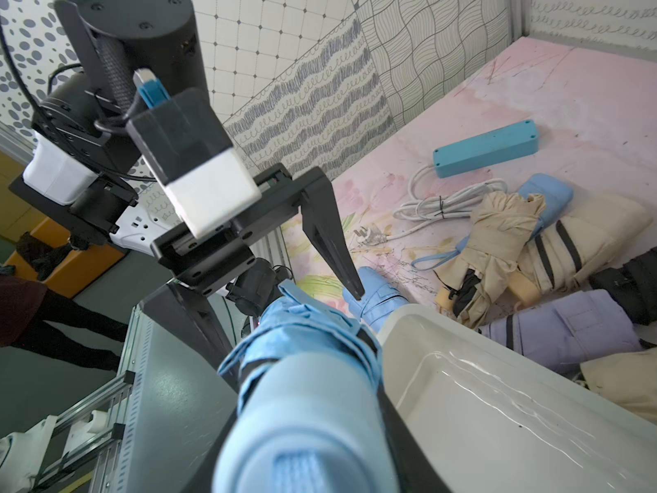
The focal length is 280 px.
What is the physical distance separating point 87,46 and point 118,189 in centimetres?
30.2

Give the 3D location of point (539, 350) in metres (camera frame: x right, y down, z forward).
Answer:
(0.236, 0.109, 0.330)

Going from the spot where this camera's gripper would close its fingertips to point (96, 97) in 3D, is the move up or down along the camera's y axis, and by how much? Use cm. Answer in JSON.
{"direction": "up", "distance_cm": 15.5}

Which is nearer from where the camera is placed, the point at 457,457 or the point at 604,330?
the point at 604,330

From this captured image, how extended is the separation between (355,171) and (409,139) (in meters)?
0.144

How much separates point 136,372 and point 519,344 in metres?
0.840

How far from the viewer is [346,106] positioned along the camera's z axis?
67.3cm

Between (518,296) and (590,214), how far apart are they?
0.125 metres

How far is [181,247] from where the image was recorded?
0.173 meters

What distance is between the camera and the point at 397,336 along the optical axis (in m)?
0.310

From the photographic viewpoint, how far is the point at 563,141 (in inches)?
18.83

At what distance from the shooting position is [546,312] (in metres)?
0.335

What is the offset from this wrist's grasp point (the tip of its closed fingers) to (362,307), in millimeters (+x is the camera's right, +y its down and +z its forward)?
(60, 43, 359)

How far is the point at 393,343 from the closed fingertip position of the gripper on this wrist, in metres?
0.232

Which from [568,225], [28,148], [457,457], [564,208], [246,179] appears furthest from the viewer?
[28,148]

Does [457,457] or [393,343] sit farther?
[457,457]

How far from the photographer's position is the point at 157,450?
54.0 centimetres

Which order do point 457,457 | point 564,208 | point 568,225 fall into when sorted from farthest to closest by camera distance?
point 564,208, point 568,225, point 457,457

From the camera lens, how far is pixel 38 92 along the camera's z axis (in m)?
0.464

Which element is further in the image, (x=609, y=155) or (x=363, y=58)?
(x=363, y=58)

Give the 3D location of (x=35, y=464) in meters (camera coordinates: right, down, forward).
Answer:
(-0.721, 0.500, 0.636)

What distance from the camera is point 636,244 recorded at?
0.368 metres

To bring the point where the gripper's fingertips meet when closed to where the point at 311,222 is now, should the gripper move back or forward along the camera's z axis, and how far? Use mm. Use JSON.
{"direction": "forward", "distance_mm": 104}

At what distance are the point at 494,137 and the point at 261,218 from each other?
50.3cm

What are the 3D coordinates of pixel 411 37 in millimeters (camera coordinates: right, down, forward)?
(185, -440, 627)

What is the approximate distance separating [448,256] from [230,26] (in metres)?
0.557

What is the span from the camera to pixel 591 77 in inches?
20.38
